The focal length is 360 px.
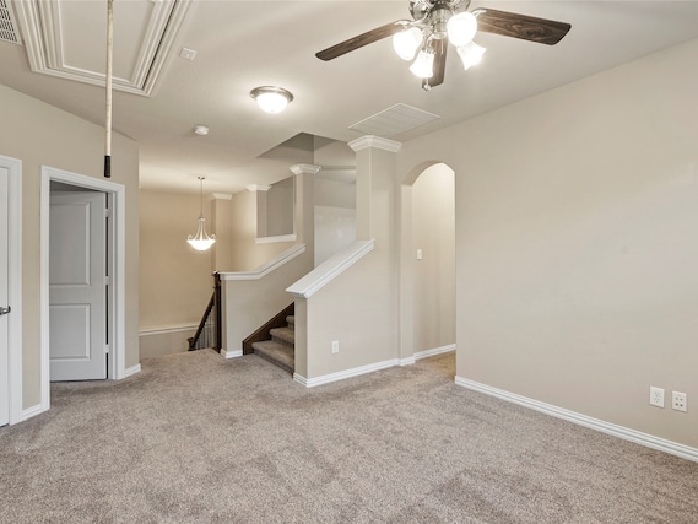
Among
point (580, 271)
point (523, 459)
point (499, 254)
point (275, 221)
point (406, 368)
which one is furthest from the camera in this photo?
point (275, 221)

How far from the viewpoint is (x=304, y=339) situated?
3.55 meters

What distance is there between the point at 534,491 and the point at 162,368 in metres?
3.79

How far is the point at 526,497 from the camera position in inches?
72.9

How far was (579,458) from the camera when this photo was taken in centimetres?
220

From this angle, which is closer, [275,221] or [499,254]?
[499,254]

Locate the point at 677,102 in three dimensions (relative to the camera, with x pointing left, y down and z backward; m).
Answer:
(-2.06, -1.00, -2.21)

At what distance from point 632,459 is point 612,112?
2.28 meters

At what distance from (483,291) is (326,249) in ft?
9.80

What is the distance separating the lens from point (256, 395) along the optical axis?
130 inches

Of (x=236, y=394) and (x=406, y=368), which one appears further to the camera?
(x=406, y=368)

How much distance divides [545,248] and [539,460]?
1546 mm

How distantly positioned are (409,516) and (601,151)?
2.65m

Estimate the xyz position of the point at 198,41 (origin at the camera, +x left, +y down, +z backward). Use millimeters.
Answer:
(887, -1302, -2162)

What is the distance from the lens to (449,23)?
1.44 metres

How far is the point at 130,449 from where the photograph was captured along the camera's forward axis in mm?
2390

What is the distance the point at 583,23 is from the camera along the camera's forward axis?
1.99m

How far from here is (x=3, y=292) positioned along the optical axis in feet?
9.07

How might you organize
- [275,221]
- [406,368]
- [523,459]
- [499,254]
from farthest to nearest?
[275,221] → [406,368] → [499,254] → [523,459]

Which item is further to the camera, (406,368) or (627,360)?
(406,368)

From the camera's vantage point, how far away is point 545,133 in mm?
2852

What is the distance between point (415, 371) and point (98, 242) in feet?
11.7

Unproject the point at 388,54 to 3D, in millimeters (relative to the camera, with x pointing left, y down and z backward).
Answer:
(-253, -1316, -2295)
